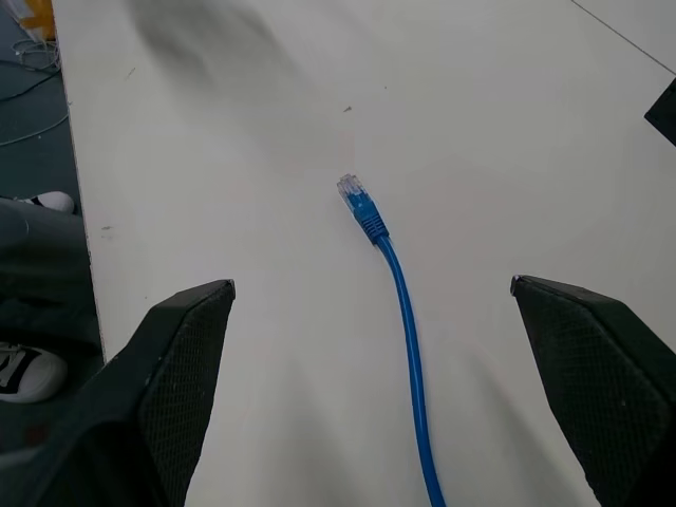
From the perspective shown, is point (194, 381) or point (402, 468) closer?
point (194, 381)

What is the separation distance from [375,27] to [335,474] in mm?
297

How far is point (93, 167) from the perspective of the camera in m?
0.241

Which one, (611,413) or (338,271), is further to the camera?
(338,271)

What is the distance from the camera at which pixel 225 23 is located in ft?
1.031

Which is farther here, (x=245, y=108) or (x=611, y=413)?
(x=245, y=108)

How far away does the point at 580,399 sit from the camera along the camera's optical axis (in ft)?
0.246

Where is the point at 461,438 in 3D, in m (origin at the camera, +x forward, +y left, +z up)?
(0.155, -0.048, -0.069)

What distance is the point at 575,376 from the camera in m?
0.076

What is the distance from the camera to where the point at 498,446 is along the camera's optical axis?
0.151 metres

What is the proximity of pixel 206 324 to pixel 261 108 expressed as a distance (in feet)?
0.696

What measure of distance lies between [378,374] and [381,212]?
3.35 inches

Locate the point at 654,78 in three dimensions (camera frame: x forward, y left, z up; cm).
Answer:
(27.8, -21.7, 11.8)

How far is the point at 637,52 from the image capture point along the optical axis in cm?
29.3

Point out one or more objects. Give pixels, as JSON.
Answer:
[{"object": "blue ethernet cable", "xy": [407, 329]}]

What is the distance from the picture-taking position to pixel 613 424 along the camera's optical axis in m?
0.066

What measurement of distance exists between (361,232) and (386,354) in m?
0.064

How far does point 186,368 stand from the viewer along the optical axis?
2.79 inches
